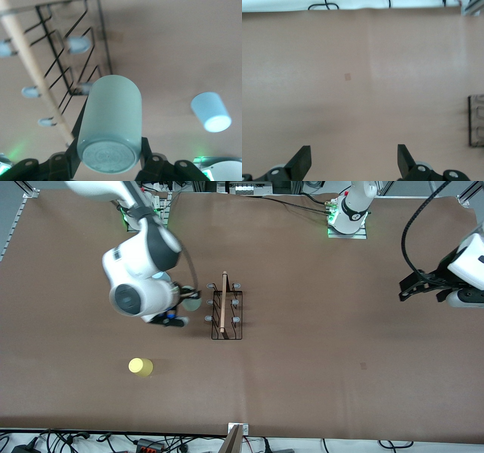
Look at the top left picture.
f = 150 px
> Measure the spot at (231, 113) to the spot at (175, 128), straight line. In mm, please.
About 165 millimetres, straight-line.
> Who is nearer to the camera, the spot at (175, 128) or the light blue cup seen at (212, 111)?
The light blue cup seen at (212, 111) is in front.
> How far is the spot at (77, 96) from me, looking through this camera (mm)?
Depth: 427 millimetres.
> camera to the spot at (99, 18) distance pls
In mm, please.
302 millimetres, roughly.
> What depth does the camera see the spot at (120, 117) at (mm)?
132 millimetres from the camera.
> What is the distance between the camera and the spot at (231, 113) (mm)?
It's 424 millimetres away.
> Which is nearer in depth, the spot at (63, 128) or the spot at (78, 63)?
The spot at (63, 128) is closest.
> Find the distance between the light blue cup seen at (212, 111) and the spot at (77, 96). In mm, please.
Looks like 353 millimetres.
